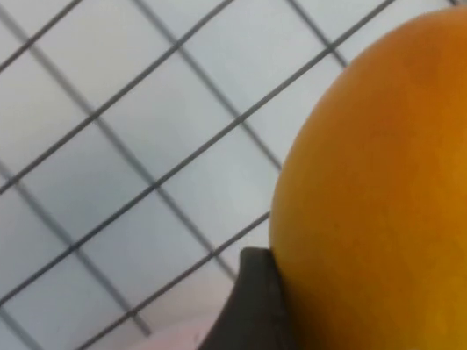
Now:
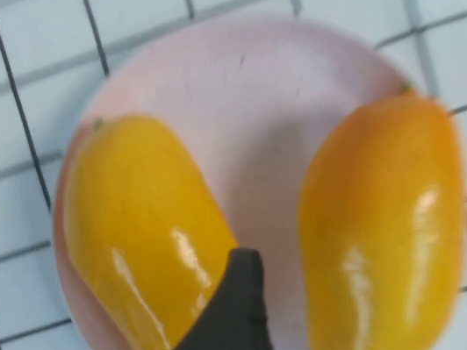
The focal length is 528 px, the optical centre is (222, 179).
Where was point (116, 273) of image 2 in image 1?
out of view
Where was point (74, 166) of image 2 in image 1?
out of view
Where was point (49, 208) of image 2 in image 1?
out of view
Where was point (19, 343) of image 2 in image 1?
out of view
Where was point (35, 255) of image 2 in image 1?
out of view
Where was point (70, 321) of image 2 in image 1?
out of view
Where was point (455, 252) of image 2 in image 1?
out of view
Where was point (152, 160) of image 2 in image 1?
out of view
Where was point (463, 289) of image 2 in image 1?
out of view
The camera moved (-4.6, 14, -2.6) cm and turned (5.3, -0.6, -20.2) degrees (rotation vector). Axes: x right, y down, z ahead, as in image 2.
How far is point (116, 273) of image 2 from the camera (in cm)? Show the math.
Same point in image 1: out of view, so can't triangulate
Depth by eye ≈ 21.2 cm
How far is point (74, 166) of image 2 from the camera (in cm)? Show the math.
Same point in image 1: out of view, so can't triangulate
Depth by eye ≈ 22.3 cm
